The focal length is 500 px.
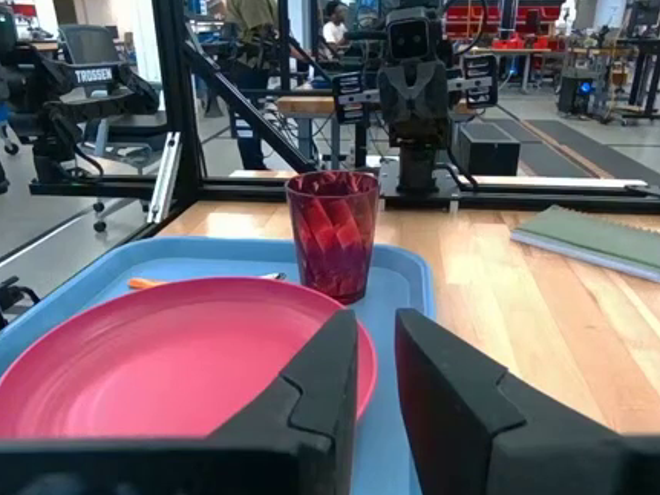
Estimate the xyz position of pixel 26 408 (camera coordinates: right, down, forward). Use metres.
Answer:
(-0.197, 0.104, 0.323)

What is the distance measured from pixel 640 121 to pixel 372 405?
5.924m

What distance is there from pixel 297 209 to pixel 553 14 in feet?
18.173

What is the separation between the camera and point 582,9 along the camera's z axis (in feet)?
16.034

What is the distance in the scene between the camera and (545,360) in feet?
1.327

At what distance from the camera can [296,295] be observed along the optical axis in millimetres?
442

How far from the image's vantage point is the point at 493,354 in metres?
0.411

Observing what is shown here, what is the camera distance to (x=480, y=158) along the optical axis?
2.473 meters

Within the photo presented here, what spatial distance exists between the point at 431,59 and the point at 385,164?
1.047ft

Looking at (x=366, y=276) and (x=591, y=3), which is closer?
(x=366, y=276)

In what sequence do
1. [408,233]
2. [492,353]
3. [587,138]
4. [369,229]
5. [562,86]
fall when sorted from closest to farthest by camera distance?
[492,353] → [369,229] → [408,233] → [587,138] → [562,86]

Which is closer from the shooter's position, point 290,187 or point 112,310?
point 112,310

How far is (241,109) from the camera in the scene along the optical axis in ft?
2.520

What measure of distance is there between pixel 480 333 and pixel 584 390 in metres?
0.096

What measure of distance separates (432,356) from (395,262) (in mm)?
470

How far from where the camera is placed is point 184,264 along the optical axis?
577mm

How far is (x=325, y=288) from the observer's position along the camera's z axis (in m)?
0.486

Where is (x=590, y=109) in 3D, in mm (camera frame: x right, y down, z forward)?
(2758, -1458, 5215)

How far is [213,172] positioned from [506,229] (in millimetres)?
578

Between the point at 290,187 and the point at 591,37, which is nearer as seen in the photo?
the point at 290,187

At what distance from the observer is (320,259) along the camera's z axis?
1.542 ft

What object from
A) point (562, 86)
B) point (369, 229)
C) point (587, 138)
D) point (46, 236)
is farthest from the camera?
point (562, 86)

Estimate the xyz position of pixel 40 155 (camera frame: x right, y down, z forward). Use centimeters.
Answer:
(-47.4, -15.0, 81.7)
